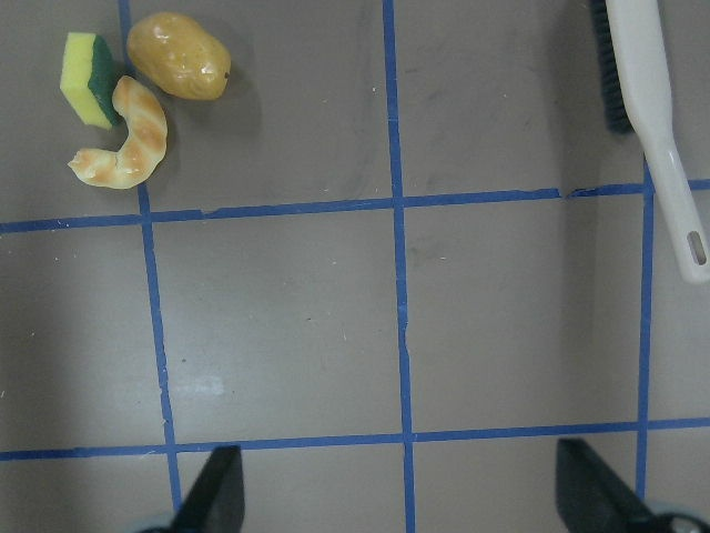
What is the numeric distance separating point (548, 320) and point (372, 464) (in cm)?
23.1

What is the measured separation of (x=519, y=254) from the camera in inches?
19.59

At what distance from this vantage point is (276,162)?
0.489 metres

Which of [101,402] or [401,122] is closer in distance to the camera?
[401,122]

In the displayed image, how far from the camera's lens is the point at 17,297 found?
0.512 metres

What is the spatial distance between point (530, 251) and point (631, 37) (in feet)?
0.649

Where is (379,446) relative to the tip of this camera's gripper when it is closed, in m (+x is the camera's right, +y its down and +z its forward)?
(0.012, 0.126, 0.368)

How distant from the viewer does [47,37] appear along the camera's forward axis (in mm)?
478

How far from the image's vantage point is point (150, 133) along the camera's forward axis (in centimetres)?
46.4

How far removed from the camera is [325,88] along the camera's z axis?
0.478 meters

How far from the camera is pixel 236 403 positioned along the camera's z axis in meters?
0.524

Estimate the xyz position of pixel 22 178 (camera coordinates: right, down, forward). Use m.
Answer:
(-0.323, -0.087, 0.496)

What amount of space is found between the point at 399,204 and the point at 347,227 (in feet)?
0.178

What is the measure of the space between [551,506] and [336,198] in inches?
15.29

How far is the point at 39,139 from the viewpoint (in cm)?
49.1

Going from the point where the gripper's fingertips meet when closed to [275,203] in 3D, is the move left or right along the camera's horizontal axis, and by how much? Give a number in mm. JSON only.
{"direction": "left", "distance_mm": 90}

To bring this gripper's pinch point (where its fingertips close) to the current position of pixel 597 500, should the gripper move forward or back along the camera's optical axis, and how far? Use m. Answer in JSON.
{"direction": "back", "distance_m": 0.039}

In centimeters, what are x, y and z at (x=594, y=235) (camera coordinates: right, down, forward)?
(22.8, -3.1, 49.4)

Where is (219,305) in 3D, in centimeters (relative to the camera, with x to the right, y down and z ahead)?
(-13.6, 3.7, 51.0)

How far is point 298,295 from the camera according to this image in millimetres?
507

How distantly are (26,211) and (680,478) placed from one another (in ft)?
2.333

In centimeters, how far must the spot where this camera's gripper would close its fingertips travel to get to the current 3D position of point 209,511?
6.5

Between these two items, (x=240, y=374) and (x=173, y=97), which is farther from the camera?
(x=240, y=374)

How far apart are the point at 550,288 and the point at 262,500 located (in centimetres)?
36.7
